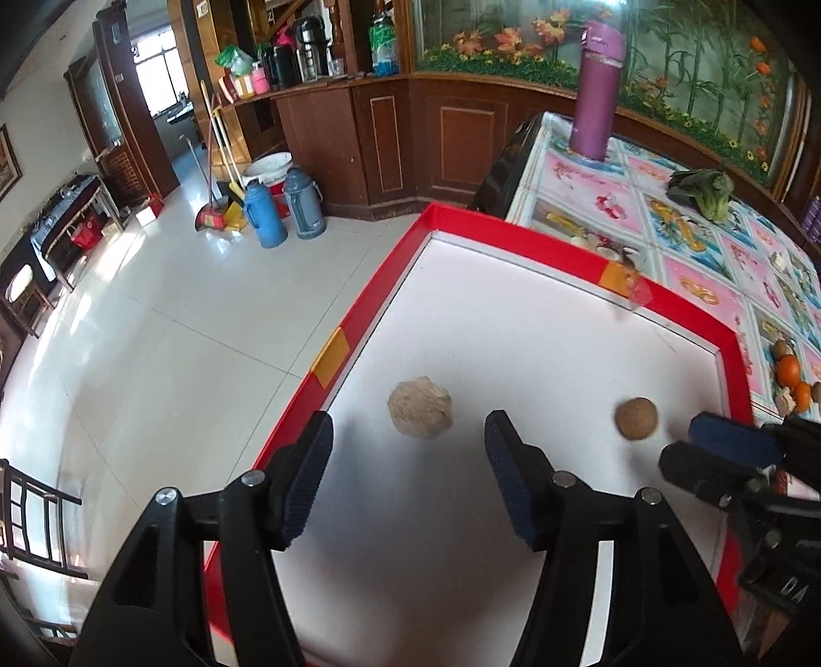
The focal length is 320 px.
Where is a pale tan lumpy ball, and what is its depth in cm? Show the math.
Pixel: (420, 406)
Endpoints: (391, 417), (451, 400)
Apparent span = sqrt((451 - 391)**2 + (417 - 400)**2) = 62 px
Real span ~ 2.6 cm
Depth = focal length * real span / apparent span = 320 * 2.6 / 62 = 13.4 cm
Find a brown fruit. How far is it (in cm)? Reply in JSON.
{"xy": [637, 417], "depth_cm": 12.1}
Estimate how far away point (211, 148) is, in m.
1.383
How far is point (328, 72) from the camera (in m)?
1.067
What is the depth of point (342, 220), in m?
1.548
